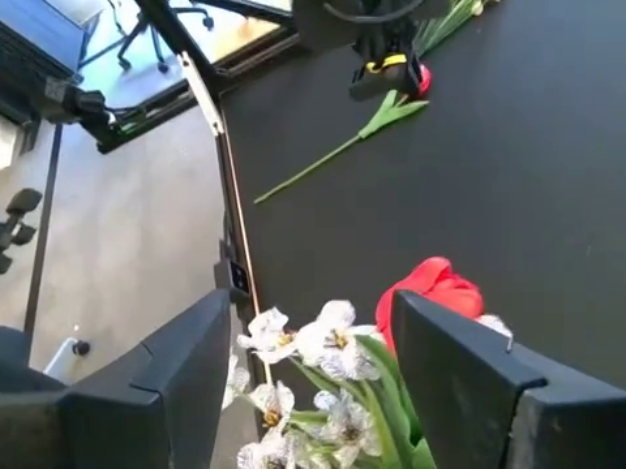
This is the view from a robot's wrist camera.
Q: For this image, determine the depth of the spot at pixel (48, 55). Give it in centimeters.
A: 298.6
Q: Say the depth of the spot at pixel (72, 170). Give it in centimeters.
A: 261.2
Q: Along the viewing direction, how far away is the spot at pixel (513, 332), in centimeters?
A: 44.3
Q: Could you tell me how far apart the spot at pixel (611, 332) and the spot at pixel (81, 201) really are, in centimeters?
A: 258.5
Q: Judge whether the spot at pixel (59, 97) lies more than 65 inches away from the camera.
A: No
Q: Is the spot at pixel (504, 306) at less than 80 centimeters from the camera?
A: Yes
